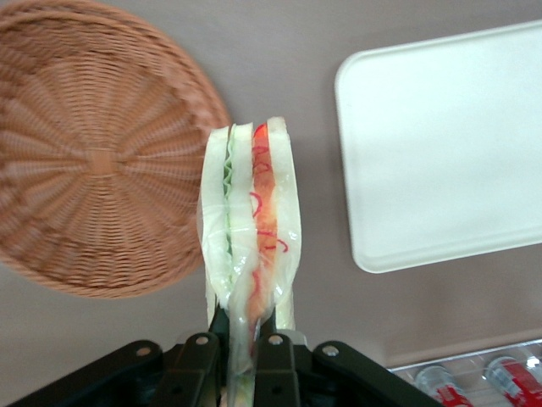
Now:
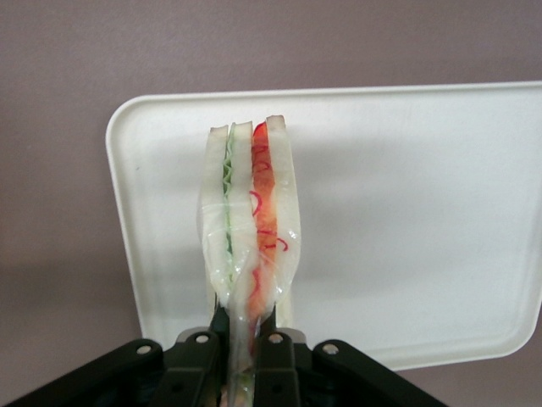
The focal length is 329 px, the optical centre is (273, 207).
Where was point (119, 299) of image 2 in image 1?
[330, 203]
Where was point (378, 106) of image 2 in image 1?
[514, 39]
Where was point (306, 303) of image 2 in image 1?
[459, 197]
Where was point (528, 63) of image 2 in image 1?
out of view
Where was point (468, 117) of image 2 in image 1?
out of view
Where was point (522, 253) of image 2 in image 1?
out of view
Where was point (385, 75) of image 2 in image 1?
[519, 16]
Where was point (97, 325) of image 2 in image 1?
[315, 224]
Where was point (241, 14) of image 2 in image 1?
out of view
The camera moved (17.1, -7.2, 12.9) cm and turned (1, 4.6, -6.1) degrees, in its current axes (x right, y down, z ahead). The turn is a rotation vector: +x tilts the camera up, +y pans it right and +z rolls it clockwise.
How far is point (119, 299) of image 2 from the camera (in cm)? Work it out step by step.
Same point in image 1: (330, 203)
Lens distortion: small
Corrected for the turn = (330, 203) rotated by (-1, -4.6, 6.1) degrees = (303, 213)
Disparity in x = 303 - 119 = 184 px
Pixels from centre = 303 - 273 = 30 px
Depth = (focal length * move right - pixels from centre * move ahead) / disparity = (329 * 17.1 - 30 * 12.9) / 184 = (5625.9 - 387) / 184 = 5238.9 / 184 = 28.5 cm
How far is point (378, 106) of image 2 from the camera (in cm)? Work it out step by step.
Same point in image 1: (514, 39)
Lens distortion: small
Corrected for the turn = (514, 39) rotated by (-1, -4.6, 6.1) degrees = (489, 78)
Disparity in x = 489 - 378 = 111 px
Pixels from centre = 489 - 273 = 216 px
Depth = (focal length * move right - pixels from centre * move ahead) / disparity = (329 * 17.1 - 216 * 12.9) / 111 = (5625.9 - 2786.4) / 111 = 2839.5 / 111 = 25.6 cm
